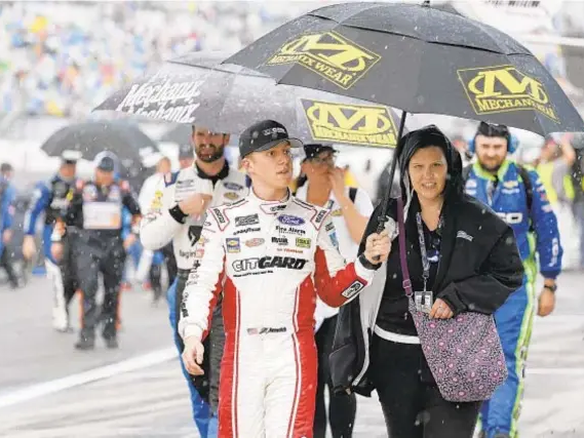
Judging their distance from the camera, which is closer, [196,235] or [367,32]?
[367,32]

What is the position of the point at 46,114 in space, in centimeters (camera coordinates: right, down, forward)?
(-601, -257, 5543)

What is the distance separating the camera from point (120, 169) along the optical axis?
36.8 meters

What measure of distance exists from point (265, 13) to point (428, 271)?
2083 inches

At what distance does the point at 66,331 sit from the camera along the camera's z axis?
25.0 m

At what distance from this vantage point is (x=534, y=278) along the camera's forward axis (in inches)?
535

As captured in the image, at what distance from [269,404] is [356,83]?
4.84 ft

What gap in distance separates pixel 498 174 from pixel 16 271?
24793mm

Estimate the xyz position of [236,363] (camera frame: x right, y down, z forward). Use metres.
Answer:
(-0.22, 0.57, 8.96)

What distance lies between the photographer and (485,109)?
8.05m

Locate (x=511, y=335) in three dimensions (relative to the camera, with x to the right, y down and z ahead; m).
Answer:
(1.28, 0.68, 13.14)

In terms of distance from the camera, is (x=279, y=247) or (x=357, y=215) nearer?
(x=279, y=247)

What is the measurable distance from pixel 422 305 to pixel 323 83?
1.05m

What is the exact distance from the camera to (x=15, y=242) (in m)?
37.7

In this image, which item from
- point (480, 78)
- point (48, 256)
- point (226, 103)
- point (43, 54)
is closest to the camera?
point (480, 78)

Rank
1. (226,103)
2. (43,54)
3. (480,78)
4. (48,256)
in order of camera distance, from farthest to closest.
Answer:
(43,54) → (48,256) → (226,103) → (480,78)

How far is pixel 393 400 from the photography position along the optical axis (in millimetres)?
8914

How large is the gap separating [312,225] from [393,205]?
0.35 m

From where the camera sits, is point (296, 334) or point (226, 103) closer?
point (296, 334)

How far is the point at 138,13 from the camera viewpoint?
196 feet

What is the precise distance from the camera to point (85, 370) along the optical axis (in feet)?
66.2

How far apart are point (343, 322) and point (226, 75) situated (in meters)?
2.83

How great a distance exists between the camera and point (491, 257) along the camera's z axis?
8879mm
